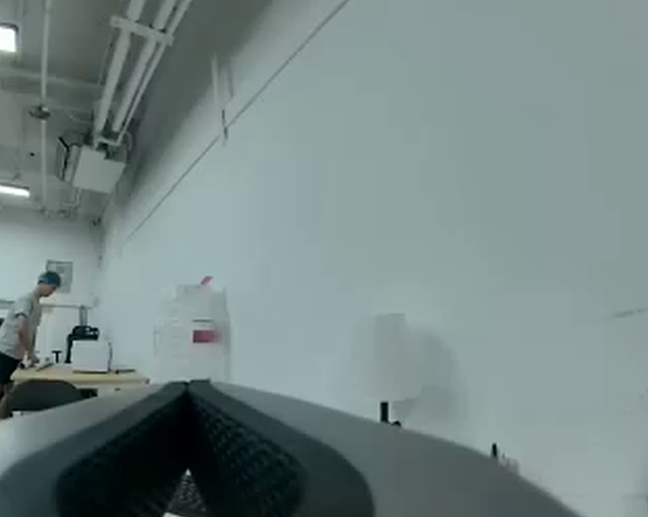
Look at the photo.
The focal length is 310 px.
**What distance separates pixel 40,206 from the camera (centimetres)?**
364.2 cm.

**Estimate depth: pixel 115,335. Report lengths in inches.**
122.1 in.

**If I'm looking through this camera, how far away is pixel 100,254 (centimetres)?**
450.7 cm.

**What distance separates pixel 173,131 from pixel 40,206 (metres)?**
3.677 m.

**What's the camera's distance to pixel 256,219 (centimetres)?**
129.2 cm.

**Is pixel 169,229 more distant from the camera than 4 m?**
No.

